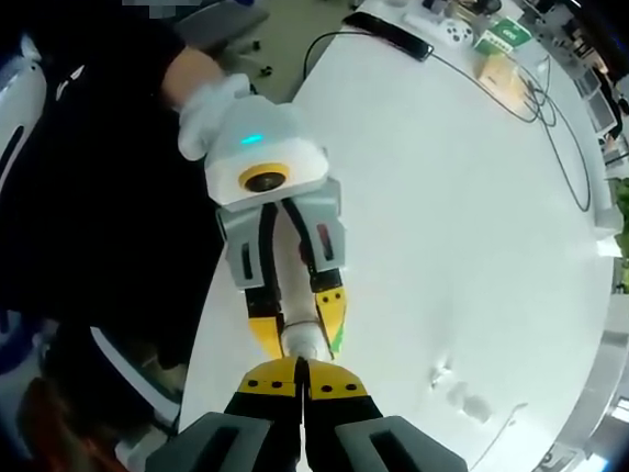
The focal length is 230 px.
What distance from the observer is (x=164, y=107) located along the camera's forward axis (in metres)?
0.256

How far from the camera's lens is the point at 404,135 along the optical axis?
0.841 ft

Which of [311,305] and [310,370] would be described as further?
[311,305]

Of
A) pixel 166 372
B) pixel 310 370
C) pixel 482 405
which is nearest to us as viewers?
pixel 310 370

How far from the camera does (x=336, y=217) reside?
0.165m

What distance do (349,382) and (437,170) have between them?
0.262m

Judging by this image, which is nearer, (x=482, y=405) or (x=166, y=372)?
(x=482, y=405)

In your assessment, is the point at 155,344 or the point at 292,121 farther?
the point at 155,344

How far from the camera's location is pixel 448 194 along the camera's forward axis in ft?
0.823

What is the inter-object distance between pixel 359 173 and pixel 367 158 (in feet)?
0.073

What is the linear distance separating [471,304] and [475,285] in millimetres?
25

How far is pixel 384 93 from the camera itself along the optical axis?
0.263 m

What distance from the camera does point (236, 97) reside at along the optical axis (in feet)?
0.365

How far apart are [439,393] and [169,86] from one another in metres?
0.558

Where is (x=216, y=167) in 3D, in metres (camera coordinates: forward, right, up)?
(0.103, -0.047, 0.034)

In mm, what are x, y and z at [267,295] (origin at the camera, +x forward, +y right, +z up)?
(157, -33, -42)

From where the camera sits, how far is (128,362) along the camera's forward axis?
24.3 centimetres

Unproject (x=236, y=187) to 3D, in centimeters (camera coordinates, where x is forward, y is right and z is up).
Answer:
(12.2, -4.3, 2.7)

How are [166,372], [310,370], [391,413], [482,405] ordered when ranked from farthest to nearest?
[166,372]
[391,413]
[482,405]
[310,370]

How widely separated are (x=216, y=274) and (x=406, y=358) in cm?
23.1

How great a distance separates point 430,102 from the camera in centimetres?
26.8

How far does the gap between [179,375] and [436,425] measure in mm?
378

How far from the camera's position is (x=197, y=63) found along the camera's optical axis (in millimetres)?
223
